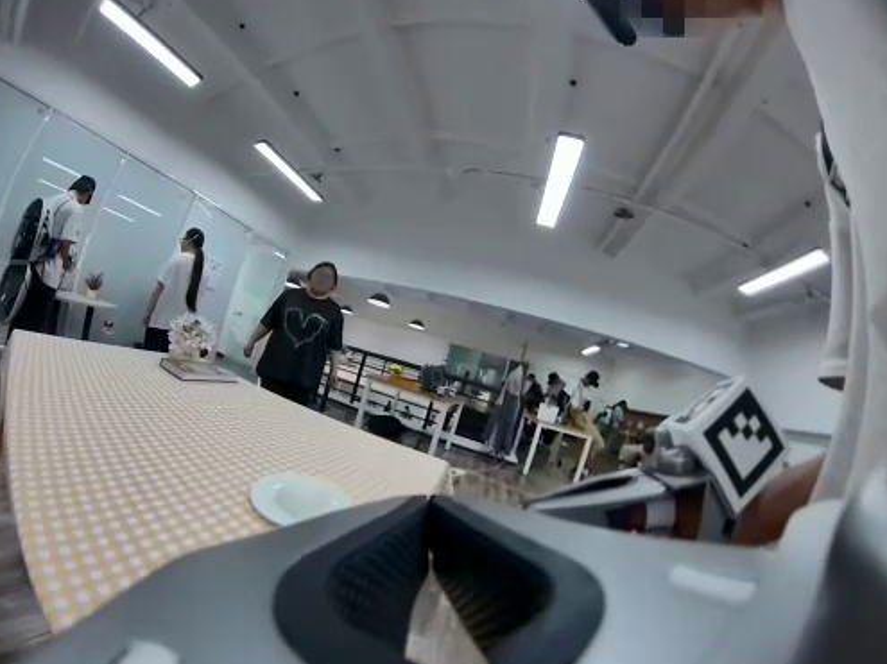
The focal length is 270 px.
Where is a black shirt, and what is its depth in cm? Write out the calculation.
Position in the image: (305, 324)
Opposite edges: (290, 382), (310, 298)
Apparent size = √((310 - 290)² + (382 - 298)²) = 86 px
Physical size ≈ 59.0 cm
Distance from the camera = focal length · physical size / apparent size = 270 · 59.0 / 86 = 185.2 cm
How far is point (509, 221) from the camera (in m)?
3.767
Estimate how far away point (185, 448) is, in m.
0.374
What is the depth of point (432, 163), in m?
3.225
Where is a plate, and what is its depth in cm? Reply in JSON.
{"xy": [285, 500], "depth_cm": 36.0}
